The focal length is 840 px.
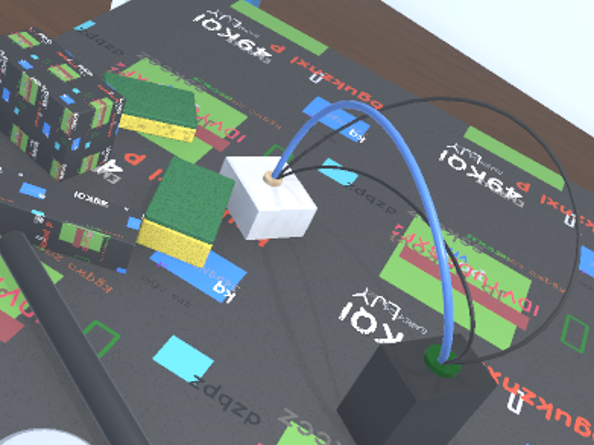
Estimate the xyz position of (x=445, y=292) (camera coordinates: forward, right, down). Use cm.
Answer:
(58.3, 10.1, 4.8)

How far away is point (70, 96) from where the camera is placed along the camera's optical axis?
745 mm

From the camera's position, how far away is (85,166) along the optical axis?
0.791 metres

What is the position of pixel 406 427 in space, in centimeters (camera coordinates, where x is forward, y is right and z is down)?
(63.5, 8.2, 15.4)

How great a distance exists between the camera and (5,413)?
0.568m

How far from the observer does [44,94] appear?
0.740 m

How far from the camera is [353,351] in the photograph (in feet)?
2.457

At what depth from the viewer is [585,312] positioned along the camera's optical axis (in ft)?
3.060

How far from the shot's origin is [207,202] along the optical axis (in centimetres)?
77.1

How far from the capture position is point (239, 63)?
1068 mm

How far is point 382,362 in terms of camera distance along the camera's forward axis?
2.089ft
